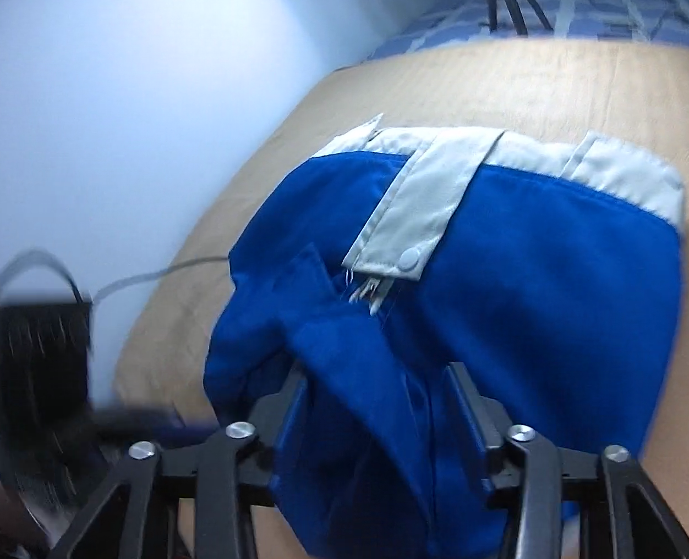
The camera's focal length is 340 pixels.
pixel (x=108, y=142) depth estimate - 18 in.
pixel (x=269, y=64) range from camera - 24 in.
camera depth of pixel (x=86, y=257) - 19 in.
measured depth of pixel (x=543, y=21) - 13 in.
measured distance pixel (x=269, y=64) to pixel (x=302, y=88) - 4 in.
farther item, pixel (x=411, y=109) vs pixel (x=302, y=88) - Pixel (x=302, y=88).
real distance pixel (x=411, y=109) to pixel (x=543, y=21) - 12 in.
